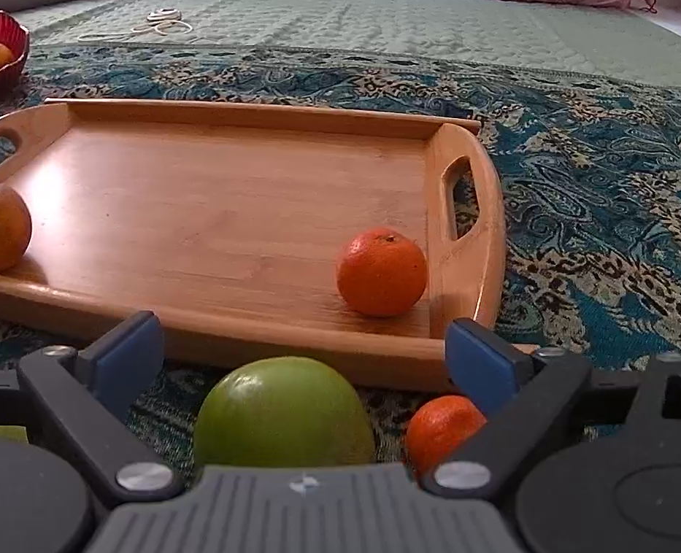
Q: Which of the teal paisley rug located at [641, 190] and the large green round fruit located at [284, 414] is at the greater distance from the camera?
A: The teal paisley rug is deeper.
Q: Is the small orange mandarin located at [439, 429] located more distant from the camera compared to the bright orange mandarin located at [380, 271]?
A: no
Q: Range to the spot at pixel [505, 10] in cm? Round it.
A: About 101 cm.
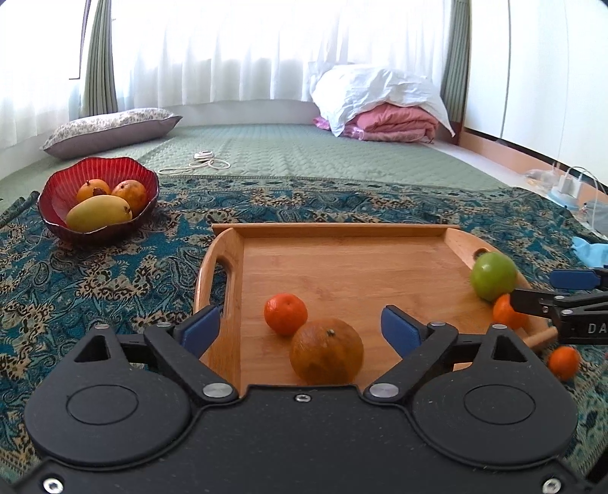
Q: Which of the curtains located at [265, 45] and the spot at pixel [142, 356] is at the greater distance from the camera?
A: The curtains located at [265, 45] is deeper.
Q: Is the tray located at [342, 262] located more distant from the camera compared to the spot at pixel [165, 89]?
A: no
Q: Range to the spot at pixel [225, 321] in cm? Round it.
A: About 22 cm.
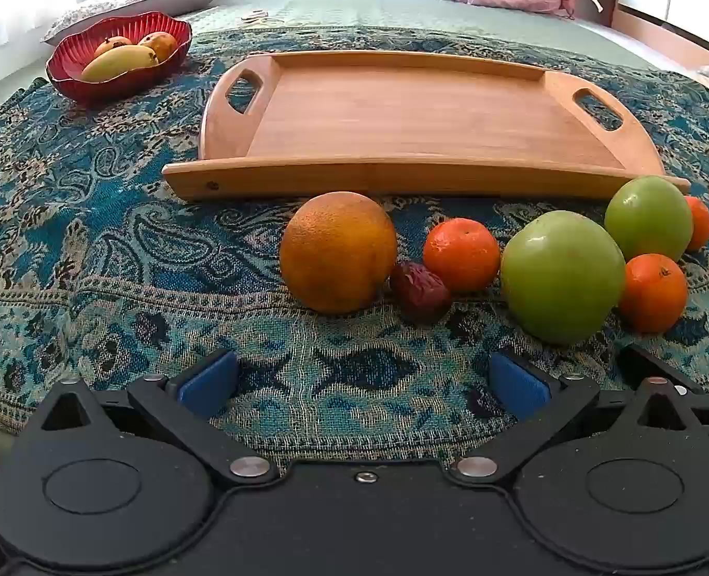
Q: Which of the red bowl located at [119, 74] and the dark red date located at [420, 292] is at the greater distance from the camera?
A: The red bowl is deeper.
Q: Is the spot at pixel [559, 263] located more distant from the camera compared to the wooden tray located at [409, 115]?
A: no
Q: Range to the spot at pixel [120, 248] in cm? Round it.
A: About 18 cm.
